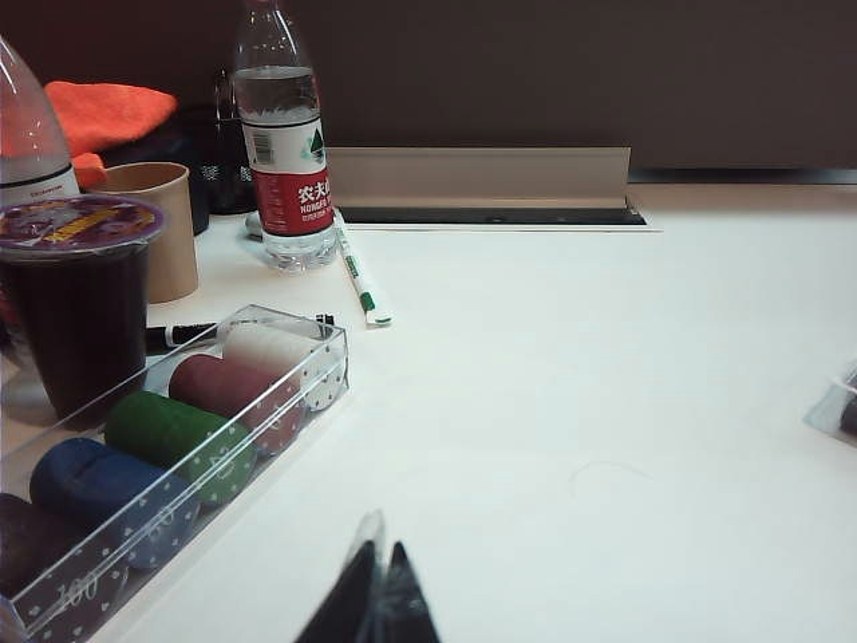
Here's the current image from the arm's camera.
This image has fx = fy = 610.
Shift needed to aim at the box at 97,572, excluding any forward motion? Answer in millimeters.

Translate 125 millimetres to the left and 121 millimetres down.

Robot self-check: advance 60 millimetres in gripper direction; still short of the box at 97,572?

yep

Estimate the left/right move needed to align the gripper with the marker at 376,318. Answer in millimeters.

About 41 millimetres to the left, I think.

Tell me the distance from the viewpoint to the marker at 376,318. Answer in millimeters.

Its depth is about 451 millimetres.

